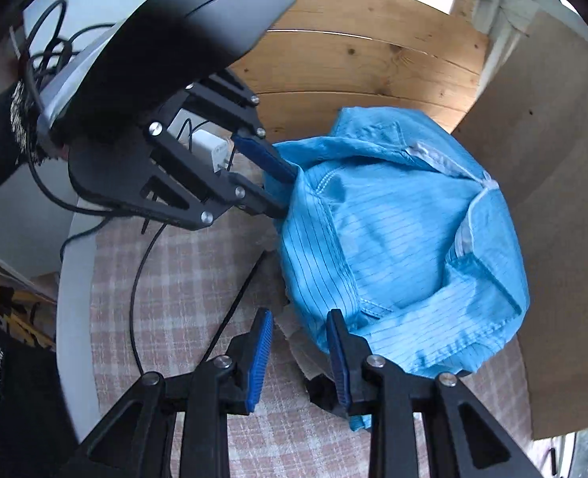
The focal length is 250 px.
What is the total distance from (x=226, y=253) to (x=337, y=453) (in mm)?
247

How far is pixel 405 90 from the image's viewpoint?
297mm

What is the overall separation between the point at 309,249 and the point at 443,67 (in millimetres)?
382

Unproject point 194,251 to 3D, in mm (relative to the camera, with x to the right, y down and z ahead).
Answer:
(-115, 13, 265)

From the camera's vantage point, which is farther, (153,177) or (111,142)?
(153,177)

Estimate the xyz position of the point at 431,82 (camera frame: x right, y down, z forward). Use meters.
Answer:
(0.219, -0.257, 0.286)

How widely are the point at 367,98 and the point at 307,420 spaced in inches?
16.20

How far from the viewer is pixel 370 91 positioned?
0.968 feet

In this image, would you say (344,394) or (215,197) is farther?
(215,197)

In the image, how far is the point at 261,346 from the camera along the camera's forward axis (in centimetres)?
8.7

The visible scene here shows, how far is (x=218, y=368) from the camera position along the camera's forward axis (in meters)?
0.07

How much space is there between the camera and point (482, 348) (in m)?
0.12

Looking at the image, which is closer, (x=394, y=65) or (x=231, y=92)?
(x=231, y=92)

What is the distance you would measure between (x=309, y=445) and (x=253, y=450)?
0.180 ft

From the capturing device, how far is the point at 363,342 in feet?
0.28

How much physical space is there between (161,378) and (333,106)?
36.1cm

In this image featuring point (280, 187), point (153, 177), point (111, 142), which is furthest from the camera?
point (280, 187)

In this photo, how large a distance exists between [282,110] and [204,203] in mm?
240

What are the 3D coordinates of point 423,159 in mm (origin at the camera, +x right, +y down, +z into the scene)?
(117, -74, 191)

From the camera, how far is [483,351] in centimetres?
11.8

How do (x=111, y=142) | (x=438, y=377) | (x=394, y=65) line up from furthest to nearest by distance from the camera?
1. (x=394, y=65)
2. (x=111, y=142)
3. (x=438, y=377)

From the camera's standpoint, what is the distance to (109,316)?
0.21 m

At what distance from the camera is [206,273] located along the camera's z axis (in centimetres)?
25.4
